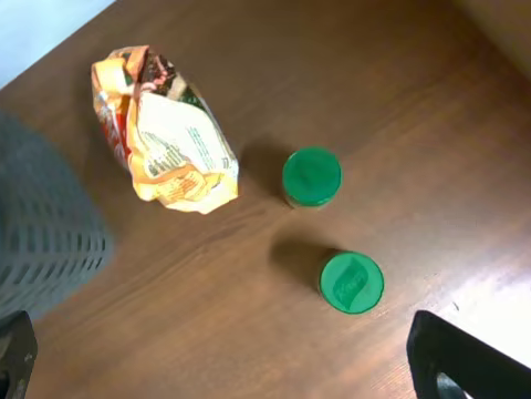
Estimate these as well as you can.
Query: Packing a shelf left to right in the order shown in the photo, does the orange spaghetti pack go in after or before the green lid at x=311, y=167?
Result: before
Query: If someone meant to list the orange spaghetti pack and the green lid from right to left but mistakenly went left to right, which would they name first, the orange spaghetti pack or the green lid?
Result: the orange spaghetti pack
